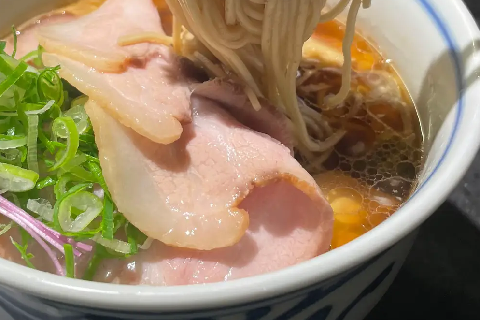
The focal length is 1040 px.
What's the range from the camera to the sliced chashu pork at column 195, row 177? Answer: Measured from the camera, the sliced chashu pork at column 195, row 177 is 13.0 in away.
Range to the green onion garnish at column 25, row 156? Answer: From the viewpoint of this photo, the green onion garnish at column 25, row 156 is 13.1 in away.
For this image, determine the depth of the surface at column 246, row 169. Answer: The z-distance from the camera to the surface at column 246, row 169 is 12.9 in.
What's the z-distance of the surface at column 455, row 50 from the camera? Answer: The estimated depth of the surface at column 455, row 50 from the camera is 13.2 in.
